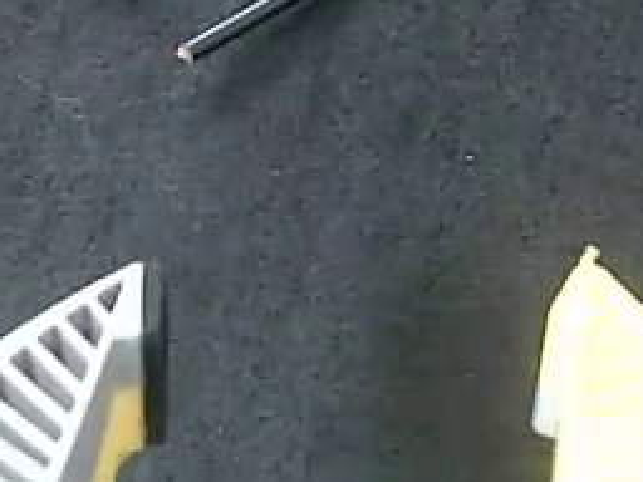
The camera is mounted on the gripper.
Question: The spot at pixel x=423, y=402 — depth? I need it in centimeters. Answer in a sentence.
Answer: Measured from the camera, the spot at pixel x=423, y=402 is 16.8 cm away.

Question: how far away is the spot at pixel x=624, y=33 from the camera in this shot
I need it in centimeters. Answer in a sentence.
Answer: The estimated depth of the spot at pixel x=624, y=33 from the camera is 17.6 cm.

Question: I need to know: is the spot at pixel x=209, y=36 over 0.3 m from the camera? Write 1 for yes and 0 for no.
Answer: 0

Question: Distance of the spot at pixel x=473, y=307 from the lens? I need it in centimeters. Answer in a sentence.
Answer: The distance between the lens and the spot at pixel x=473, y=307 is 17.0 cm.

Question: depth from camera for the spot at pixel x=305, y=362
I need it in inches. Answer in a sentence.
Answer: From the lens, the spot at pixel x=305, y=362 is about 6.7 in away.

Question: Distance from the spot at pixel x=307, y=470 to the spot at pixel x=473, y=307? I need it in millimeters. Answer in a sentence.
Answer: As the crow flies, the spot at pixel x=473, y=307 to the spot at pixel x=307, y=470 is 33 mm.

